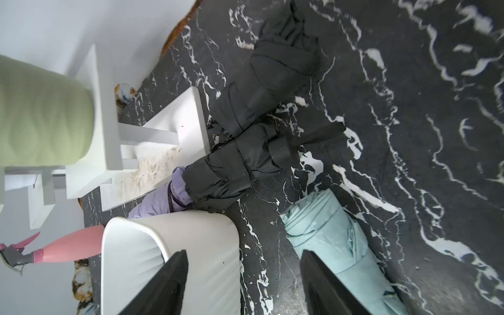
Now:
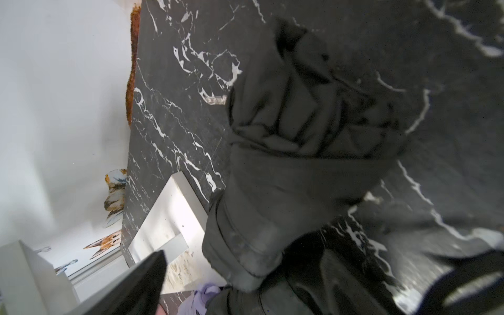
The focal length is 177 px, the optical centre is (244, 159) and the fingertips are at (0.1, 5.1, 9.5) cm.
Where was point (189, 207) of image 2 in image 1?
[196, 110]
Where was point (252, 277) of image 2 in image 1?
[238, 126]
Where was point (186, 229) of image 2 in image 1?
[183, 129]
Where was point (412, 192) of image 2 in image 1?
[320, 101]
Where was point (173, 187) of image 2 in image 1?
[188, 94]
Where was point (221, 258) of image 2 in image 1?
[223, 111]
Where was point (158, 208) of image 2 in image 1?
[163, 113]
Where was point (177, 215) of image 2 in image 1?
[181, 117]
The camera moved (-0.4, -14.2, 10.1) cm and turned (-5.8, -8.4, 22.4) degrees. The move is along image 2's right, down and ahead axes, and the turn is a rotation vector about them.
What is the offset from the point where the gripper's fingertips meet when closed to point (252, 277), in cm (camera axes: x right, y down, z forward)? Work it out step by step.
Same point in image 1: (238, 126)
Lens distortion: small
Corrected for the turn = (238, 126) rotated by (5.8, 8.4, -22.4) degrees = (248, 107)
Disparity in y = 107 - 277 = -170 px
Pixels from centre = 107 - 159 = -52 px
Depth = (focal length · move down - pixels from centre · move ahead) / disparity = (177 · (-14.2) - (-52) · 10.1) / (-170) = (-2513.4 - (-525.2)) / (-170) = -1988.2 / (-170) = 11.7 cm
Right of the camera ≈ 0.5 cm
Down from the camera ≈ 7.3 cm
Offset = (right, down, depth) - fingertips = (0.5, 7.3, 11.7) - (0.1, 5.1, 9.5) = (0.4, 2.2, 2.2) cm
Between the fingers? no
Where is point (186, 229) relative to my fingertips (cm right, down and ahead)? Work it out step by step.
Same point in image 1: (183, 129)
Lens distortion: small, but non-square pixels can throw off triangulation
Estimated depth ≈ 24.8 cm
Right of the camera ≈ -8.2 cm
Down from the camera ≈ 9.1 cm
Offset = (right, down, depth) - fingertips = (-8.2, 9.1, 24.8) - (0.1, 5.1, 9.5) = (-8.3, 4.0, 15.3) cm
Between the fingers? no
